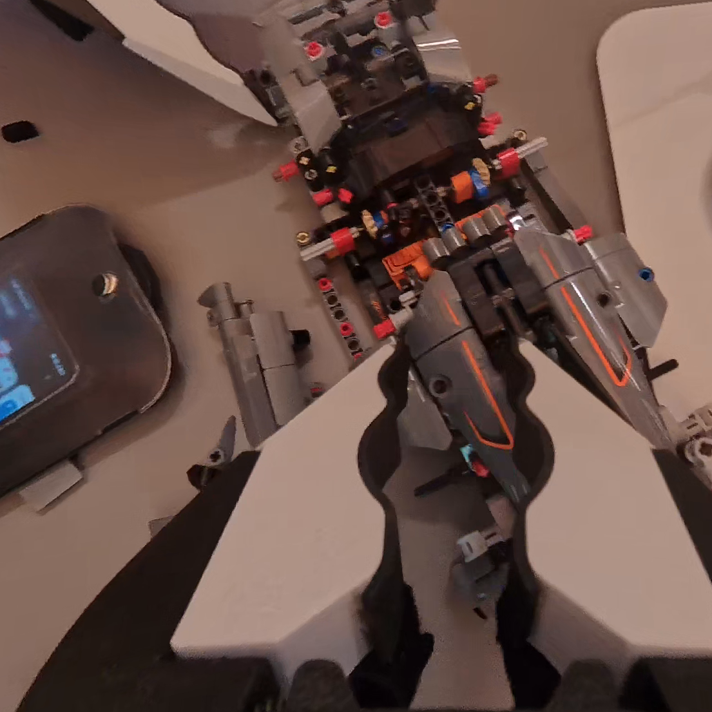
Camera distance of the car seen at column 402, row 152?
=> I'd say 0.22 m.
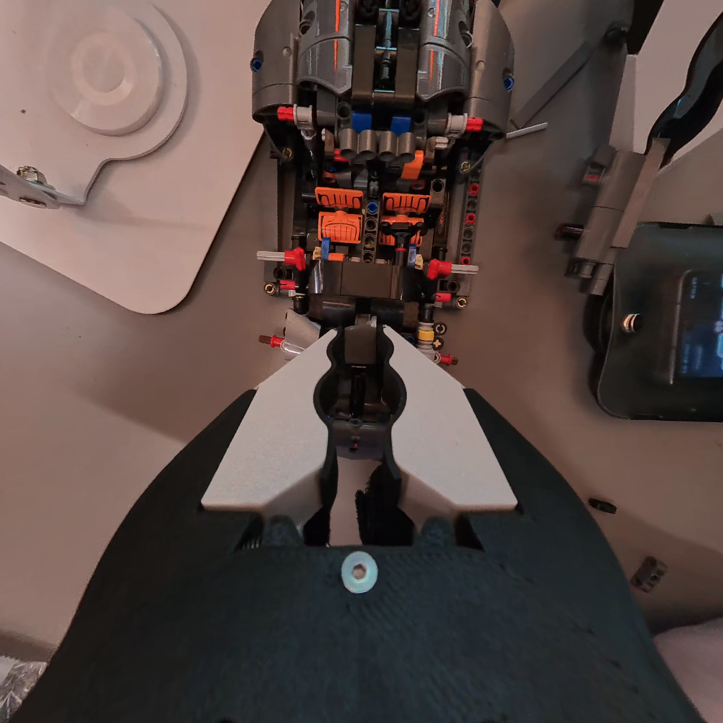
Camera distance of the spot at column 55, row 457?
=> I'd say 0.20 m.
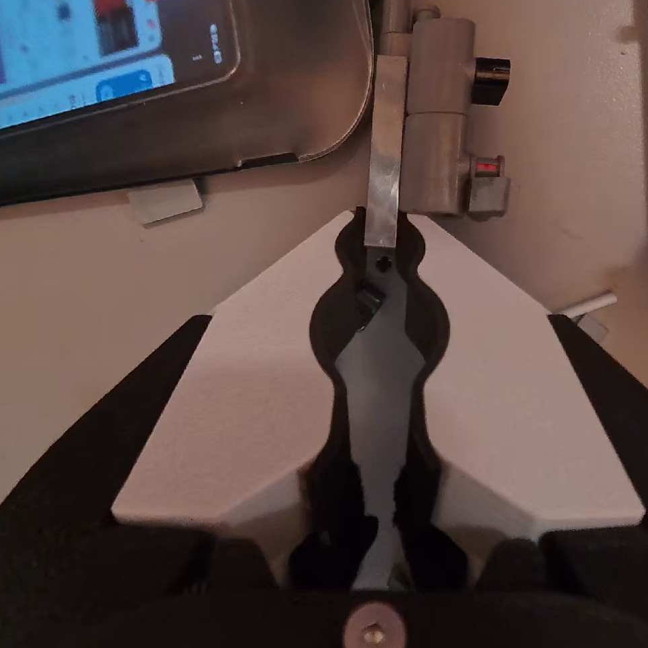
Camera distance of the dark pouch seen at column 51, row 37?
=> I'd say 0.17 m.
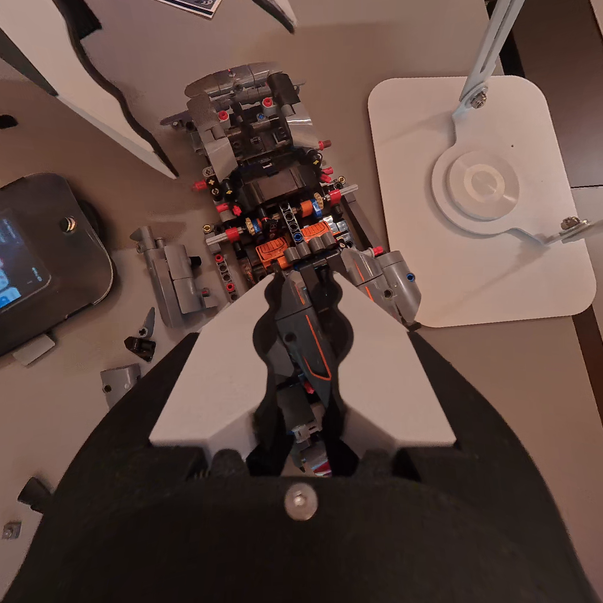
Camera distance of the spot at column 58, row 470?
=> I'd say 0.19 m.
